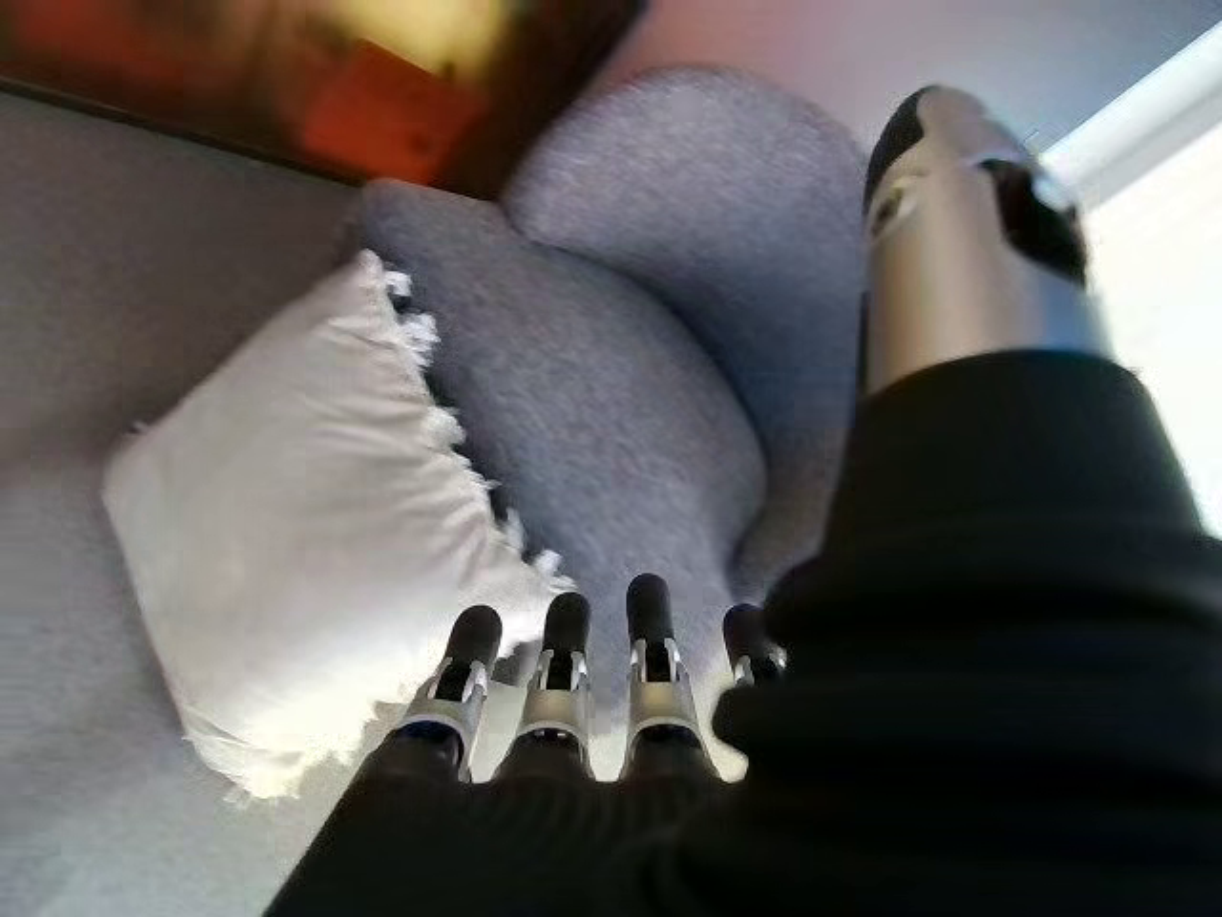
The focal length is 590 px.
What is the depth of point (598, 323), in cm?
73.3
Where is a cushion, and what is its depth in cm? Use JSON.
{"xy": [306, 537], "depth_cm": 48.0}
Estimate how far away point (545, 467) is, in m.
0.554
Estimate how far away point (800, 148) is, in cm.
85.4
